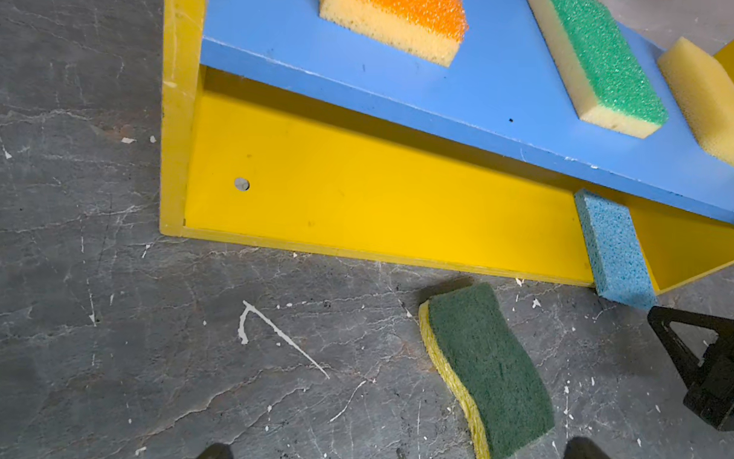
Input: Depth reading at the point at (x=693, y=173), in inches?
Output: 11.3
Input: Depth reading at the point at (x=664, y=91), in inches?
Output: 13.6
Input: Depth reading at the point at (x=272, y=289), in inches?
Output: 10.7
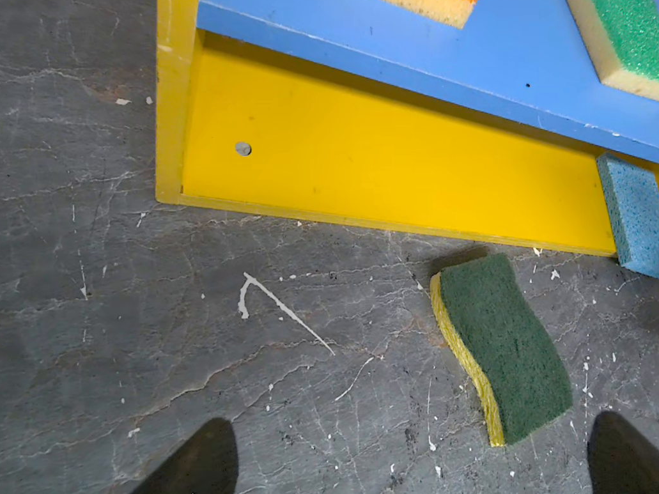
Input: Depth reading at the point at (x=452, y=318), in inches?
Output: 11.0
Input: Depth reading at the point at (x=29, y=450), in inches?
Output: 8.7
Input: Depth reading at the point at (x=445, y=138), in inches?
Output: 13.7
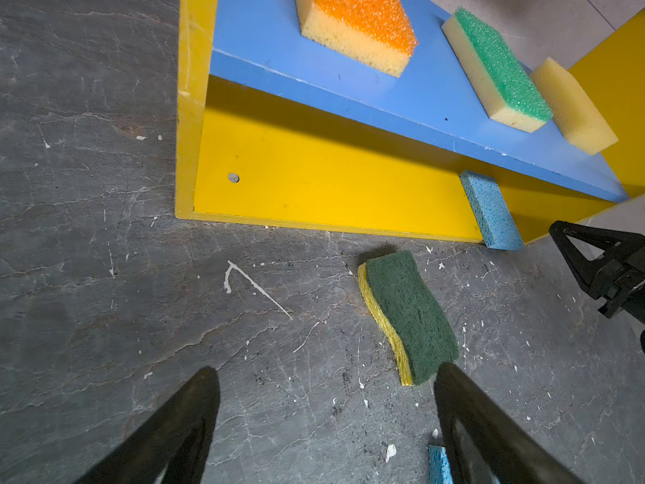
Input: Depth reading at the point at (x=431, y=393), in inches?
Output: 10.4
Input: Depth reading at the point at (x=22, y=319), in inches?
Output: 6.4
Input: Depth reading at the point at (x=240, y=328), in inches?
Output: 8.3
